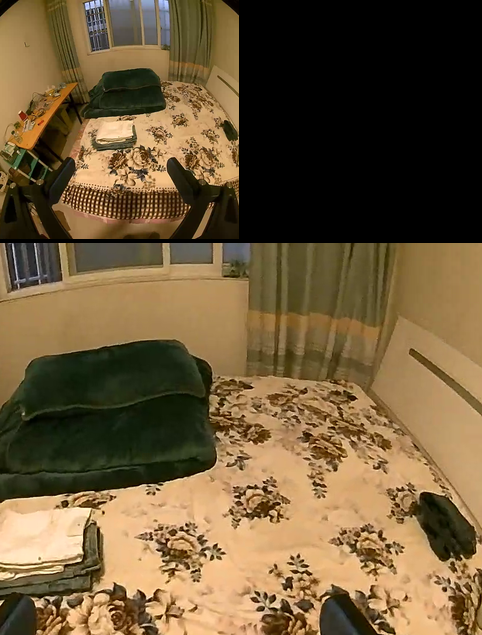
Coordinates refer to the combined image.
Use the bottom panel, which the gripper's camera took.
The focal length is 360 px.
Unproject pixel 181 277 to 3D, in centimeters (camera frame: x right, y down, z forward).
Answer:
(-27.3, -85.9, 176.5)

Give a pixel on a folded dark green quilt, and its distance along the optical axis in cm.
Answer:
(98, 419), 114.9 cm

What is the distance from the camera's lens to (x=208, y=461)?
1.194 meters

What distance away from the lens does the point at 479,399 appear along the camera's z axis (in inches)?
49.66

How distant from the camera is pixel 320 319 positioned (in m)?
1.879

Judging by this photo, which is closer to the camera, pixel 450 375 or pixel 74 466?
pixel 74 466

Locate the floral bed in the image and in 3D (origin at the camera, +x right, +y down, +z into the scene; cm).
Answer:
(239,566), at (0.0, 32.0, 87.9)

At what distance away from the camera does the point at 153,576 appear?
0.819m

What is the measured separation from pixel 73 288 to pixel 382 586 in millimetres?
1905

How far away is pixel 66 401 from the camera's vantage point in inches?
44.60

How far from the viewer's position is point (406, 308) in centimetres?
177.3

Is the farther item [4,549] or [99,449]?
[99,449]

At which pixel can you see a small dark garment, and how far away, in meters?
(446, 524), 1.003 meters

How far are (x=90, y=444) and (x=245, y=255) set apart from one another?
1.378m

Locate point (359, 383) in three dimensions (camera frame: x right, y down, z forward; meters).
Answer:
(0.697, -0.339, 2.040)

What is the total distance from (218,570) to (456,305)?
1540 millimetres

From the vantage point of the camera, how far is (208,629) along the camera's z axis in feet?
2.343

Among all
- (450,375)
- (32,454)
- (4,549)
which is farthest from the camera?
(450,375)

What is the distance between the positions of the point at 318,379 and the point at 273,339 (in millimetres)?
357

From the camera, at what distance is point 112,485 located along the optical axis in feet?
3.521
